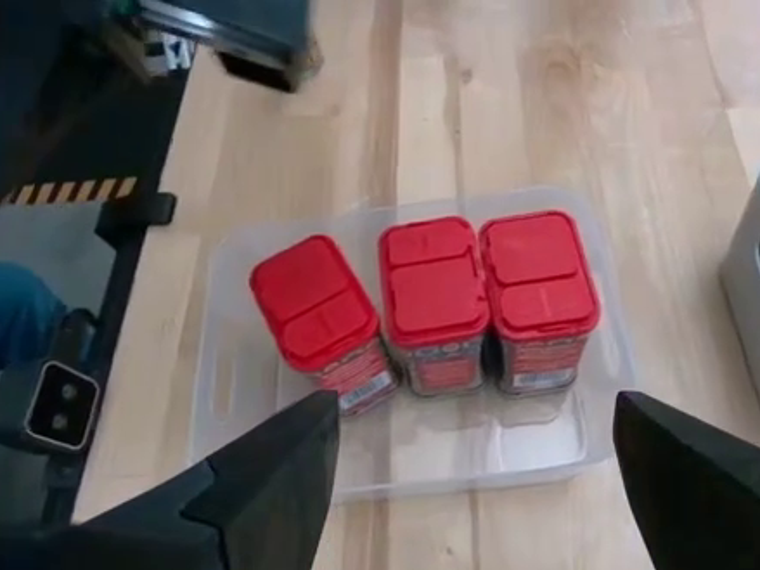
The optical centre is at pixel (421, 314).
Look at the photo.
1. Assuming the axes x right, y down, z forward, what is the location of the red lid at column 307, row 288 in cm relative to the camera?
(-5.6, -1.3, 26.6)
